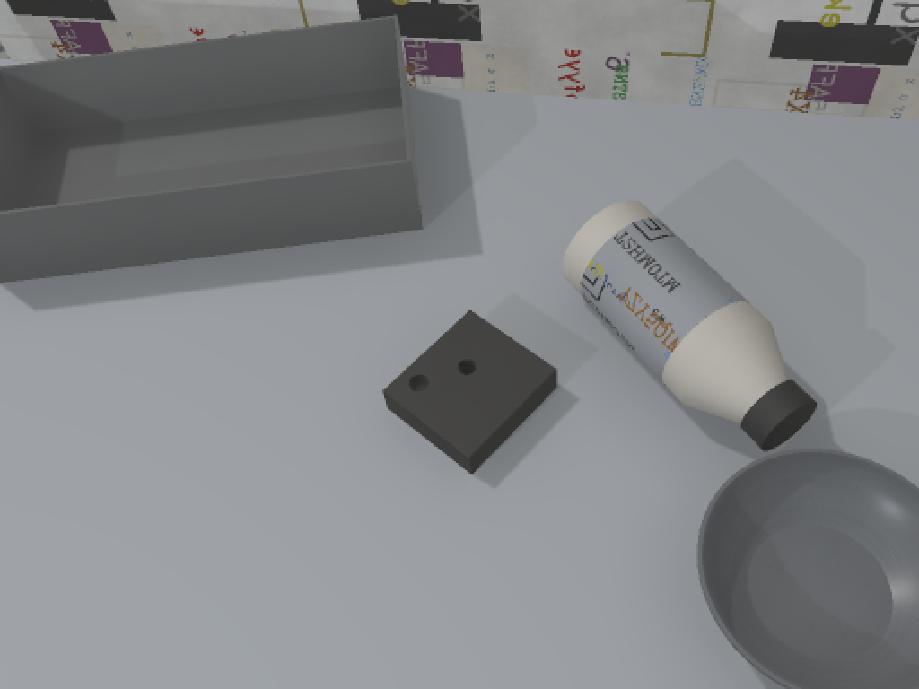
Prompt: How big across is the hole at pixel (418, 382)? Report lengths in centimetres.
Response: Approx. 1cm.

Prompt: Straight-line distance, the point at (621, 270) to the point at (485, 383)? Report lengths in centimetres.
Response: Approx. 8cm.

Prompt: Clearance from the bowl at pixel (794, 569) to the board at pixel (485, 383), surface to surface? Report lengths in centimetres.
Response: Approx. 9cm.

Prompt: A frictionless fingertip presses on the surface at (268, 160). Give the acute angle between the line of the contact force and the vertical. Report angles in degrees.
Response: Approx. 0°.

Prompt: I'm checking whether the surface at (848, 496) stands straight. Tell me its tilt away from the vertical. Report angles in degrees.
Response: Approx. 49°.

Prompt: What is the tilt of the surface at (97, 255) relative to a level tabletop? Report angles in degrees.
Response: Approx. 90°.

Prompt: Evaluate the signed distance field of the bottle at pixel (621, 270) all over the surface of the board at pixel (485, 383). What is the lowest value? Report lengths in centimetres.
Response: Approx. 3cm.

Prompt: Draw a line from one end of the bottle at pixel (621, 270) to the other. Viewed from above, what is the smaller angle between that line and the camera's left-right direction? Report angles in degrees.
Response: Approx. 58°.

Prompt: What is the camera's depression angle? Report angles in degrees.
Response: Approx. 55°.

